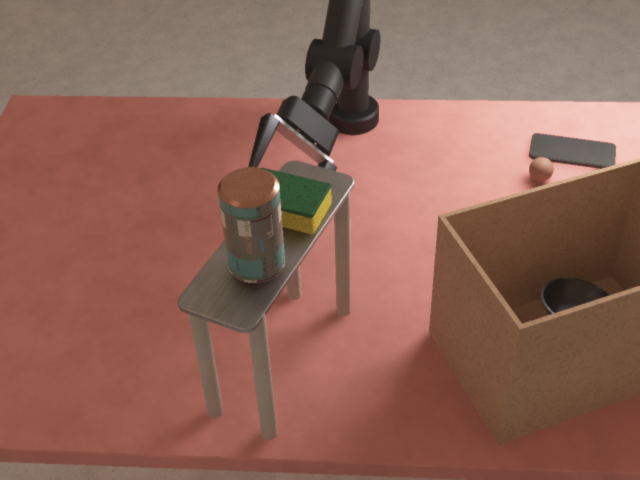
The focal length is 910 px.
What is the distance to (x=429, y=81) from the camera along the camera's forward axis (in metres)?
3.080

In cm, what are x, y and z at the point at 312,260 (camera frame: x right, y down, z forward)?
(-1.1, 3.1, 138.9)

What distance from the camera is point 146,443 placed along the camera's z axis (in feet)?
3.804

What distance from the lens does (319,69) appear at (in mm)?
1418

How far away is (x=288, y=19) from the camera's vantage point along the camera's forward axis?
340.1 centimetres

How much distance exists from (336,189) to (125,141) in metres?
0.603

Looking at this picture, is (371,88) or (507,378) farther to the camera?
(371,88)

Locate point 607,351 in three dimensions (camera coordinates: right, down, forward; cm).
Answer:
(34.2, 13.3, 109.0)

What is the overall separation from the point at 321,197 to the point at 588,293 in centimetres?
39.8

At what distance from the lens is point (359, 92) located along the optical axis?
1.571m

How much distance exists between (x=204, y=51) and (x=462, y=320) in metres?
2.324

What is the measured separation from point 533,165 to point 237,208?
2.269 ft

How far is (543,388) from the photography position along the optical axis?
3.582 feet

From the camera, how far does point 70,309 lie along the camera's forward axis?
4.365ft

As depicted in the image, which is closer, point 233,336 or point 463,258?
point 463,258

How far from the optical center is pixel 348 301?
1287mm

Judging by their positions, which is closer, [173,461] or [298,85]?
[173,461]
